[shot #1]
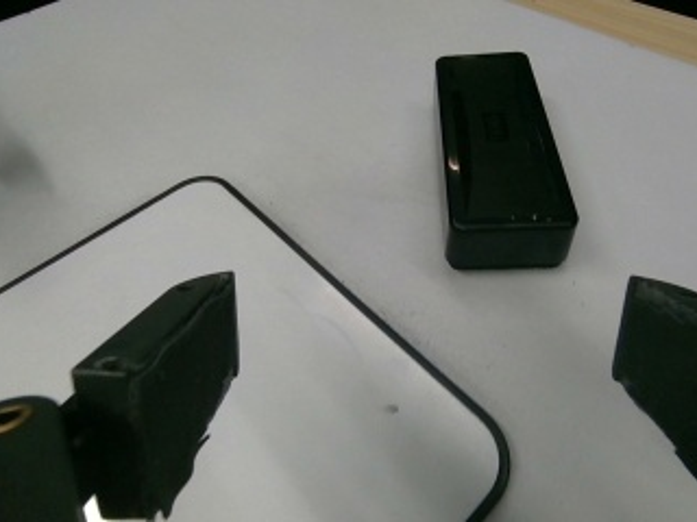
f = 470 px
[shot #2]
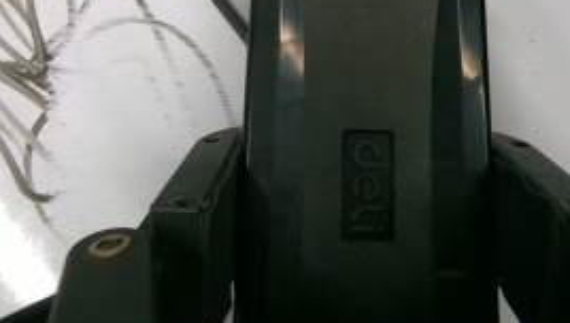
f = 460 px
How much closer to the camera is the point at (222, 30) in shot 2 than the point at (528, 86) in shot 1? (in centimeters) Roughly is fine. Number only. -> 10
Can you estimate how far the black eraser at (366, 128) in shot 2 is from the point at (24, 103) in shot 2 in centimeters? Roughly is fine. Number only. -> 9
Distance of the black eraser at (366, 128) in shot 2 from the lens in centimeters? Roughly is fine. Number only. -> 8
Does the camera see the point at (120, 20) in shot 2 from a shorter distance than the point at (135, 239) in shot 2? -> No
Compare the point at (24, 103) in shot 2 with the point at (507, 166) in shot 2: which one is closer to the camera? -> point at (507, 166) in shot 2
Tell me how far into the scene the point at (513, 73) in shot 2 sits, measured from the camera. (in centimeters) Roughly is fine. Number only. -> 13
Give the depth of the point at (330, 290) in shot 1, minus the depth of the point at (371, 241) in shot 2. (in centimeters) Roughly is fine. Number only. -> 12
